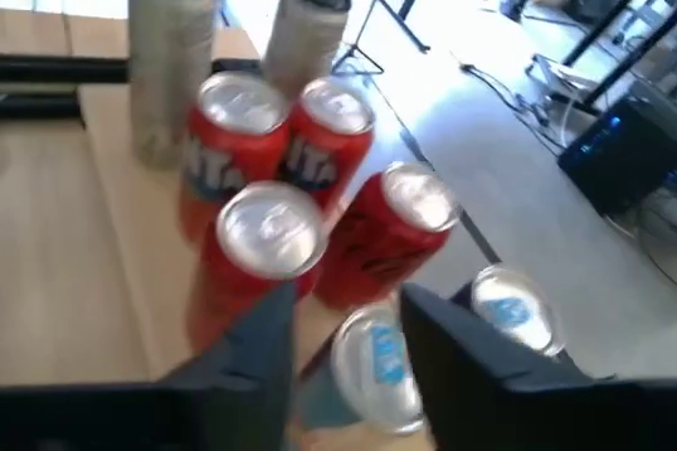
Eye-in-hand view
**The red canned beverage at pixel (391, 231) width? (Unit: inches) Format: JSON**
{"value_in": 2.4}

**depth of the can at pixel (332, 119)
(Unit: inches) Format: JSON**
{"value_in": 10.7}

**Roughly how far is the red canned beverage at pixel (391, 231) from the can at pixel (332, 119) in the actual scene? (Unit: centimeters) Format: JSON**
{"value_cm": 8.7}

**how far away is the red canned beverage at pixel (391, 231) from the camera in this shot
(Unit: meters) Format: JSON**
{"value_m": 0.243}

